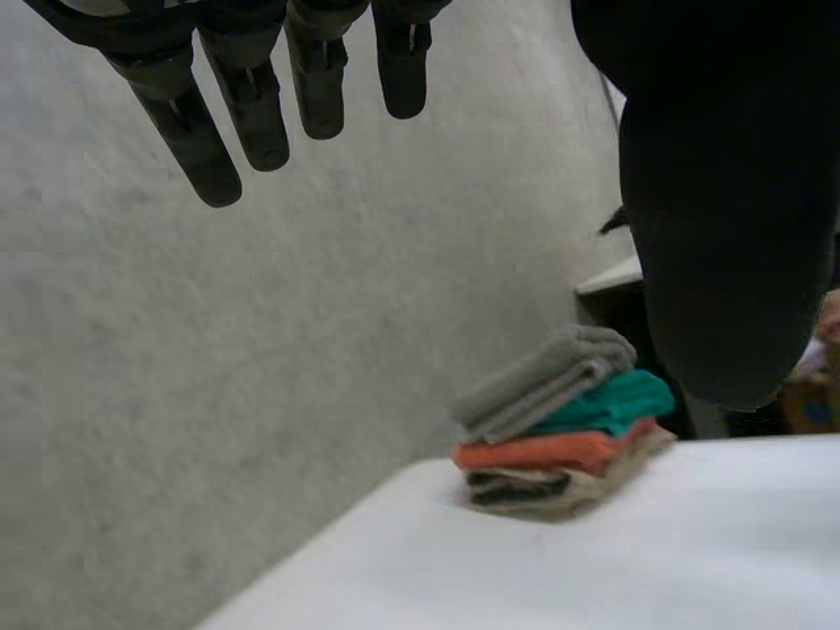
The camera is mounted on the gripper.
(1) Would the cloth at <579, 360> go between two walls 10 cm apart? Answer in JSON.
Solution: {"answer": true}
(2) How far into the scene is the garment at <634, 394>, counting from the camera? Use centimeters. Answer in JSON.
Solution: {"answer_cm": 61.5}
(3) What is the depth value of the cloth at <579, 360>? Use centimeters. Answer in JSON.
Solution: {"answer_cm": 59.3}
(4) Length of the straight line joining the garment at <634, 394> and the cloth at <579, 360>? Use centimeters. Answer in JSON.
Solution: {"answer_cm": 8.7}
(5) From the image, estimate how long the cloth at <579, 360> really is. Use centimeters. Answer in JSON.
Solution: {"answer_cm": 23.4}
